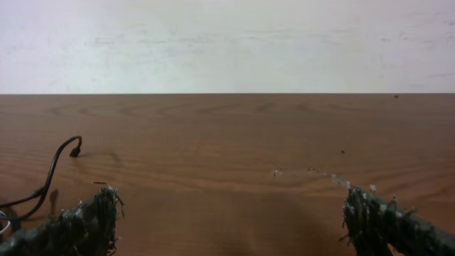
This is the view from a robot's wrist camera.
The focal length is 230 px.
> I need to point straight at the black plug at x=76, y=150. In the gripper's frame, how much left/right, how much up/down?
left: 27.3 centimetres / down: 14.1 centimetres
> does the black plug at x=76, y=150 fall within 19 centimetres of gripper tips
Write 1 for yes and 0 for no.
0
